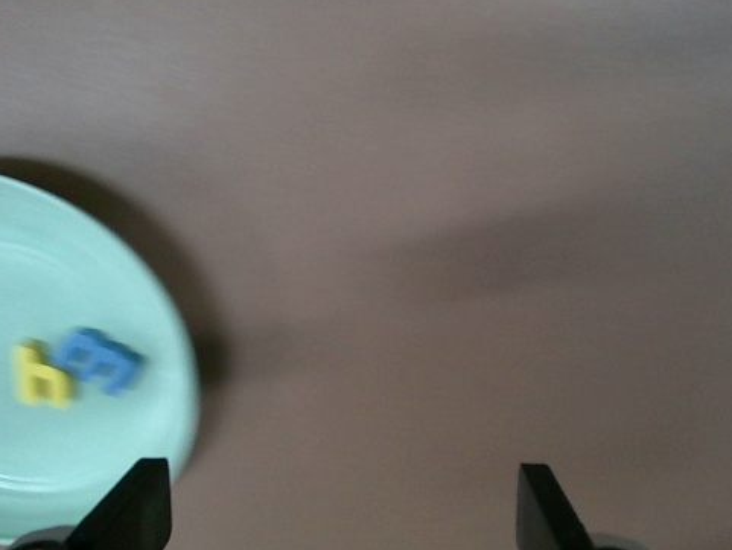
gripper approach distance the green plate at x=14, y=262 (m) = 0.123
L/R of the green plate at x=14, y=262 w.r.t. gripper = left
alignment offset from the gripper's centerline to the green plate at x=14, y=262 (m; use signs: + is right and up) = -0.167, 0.054
